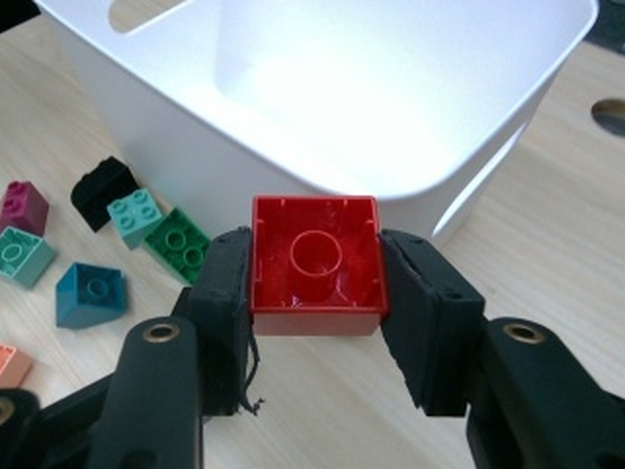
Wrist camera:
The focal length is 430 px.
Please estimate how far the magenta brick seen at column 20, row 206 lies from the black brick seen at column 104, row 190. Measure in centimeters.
around 5.8 centimeters

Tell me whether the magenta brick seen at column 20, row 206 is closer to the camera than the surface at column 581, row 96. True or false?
true

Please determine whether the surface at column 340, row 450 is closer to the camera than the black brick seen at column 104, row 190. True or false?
true

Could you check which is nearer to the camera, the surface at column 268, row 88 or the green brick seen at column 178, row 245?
the green brick seen at column 178, row 245

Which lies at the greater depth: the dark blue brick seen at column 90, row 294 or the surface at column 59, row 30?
the dark blue brick seen at column 90, row 294

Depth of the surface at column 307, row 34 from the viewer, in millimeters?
around 341 millimeters

